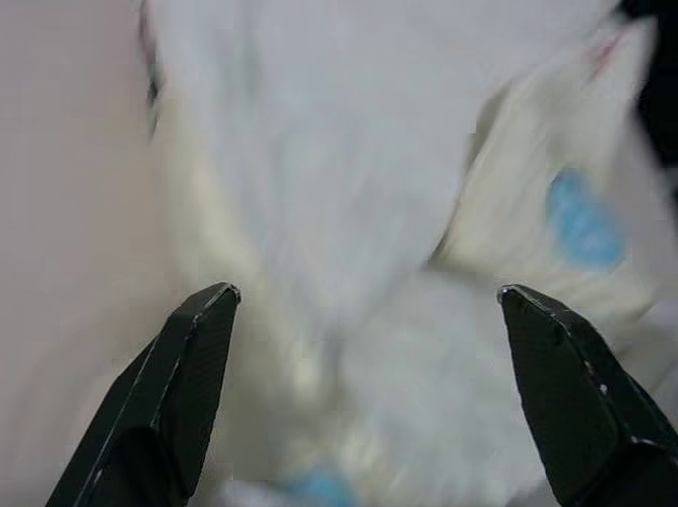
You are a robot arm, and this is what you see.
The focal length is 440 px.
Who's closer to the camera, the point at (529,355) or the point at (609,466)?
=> The point at (609,466)
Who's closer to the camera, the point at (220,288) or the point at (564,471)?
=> The point at (564,471)
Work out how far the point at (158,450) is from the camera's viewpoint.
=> 68 mm
